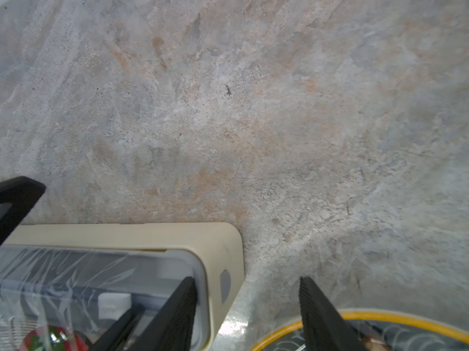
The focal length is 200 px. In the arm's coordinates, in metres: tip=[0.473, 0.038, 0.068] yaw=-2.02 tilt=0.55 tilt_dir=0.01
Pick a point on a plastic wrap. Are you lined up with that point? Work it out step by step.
Plastic wrap: pixel (59, 266)
Spot straight below the gripper: (273, 248)
Offset right in the picture ≈ -0.119 m
Offset up in the picture ≈ -0.002 m
Picture right, in the arm's axes = (cos(yaw), sin(yaw)) = (cos(-2.02), sin(-2.02)) = (-0.434, -0.901)
Picture up, in the arm's axes = (-sin(yaw), cos(yaw)) = (0.901, -0.434)
Move = offset right × picture right + offset up × picture up = -0.119 × (-0.434, -0.901) + (-0.002) × (0.901, -0.434) = (0.050, 0.108) m
New position = tip + move = (0.473, 0.038) + (0.050, 0.108) = (0.523, 0.146) m
Length of the move = √(0.050² + 0.108²) = 0.119 m
Lined up (within 0.02 m)? 0.119 ≥ 0.02, so no
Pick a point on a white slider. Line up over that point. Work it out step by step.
White slider: pixel (114, 303)
Spot straight below the gripper: (273, 248)
Offset right in the picture ≈ -0.073 m
Offset up in the picture ≈ -0.013 m
Picture right, in the arm's axes = (cos(yaw), sin(yaw)) = (cos(-2.02), sin(-2.02)) = (-0.434, -0.901)
Picture up, in the arm's axes = (-sin(yaw), cos(yaw)) = (0.901, -0.434)
Move = offset right × picture right + offset up × picture up = -0.073 × (-0.434, -0.901) + (-0.013) × (0.901, -0.434) = (0.020, 0.071) m
New position = tip + move = (0.473, 0.038) + (0.020, 0.071) = (0.493, 0.109) m
Length of the move = √(0.020² + 0.071²) = 0.074 m
Lined up before the move (within 0.02 m)? 0.074 ≥ 0.02, so no
